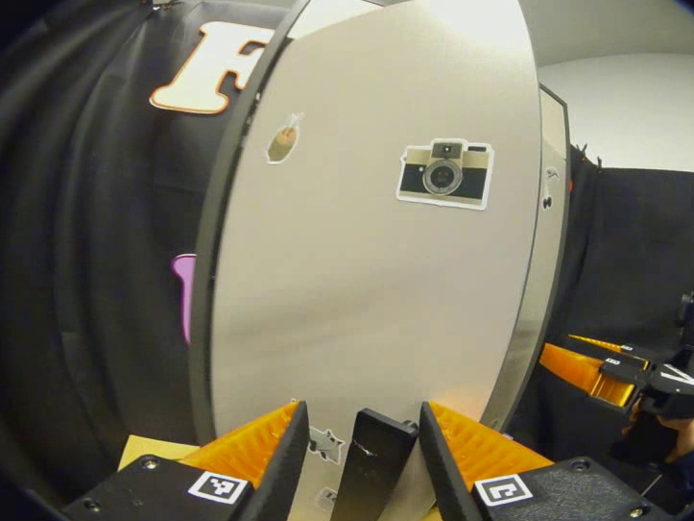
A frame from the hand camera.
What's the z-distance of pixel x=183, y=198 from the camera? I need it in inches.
19.9 inches
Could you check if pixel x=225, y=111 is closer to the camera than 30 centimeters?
nope
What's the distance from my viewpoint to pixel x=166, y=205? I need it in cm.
49.4 centimeters
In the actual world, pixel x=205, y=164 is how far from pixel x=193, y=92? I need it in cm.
18.6 centimeters
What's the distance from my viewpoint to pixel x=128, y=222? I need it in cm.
46.4 centimeters
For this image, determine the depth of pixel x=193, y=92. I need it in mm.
472 millimeters
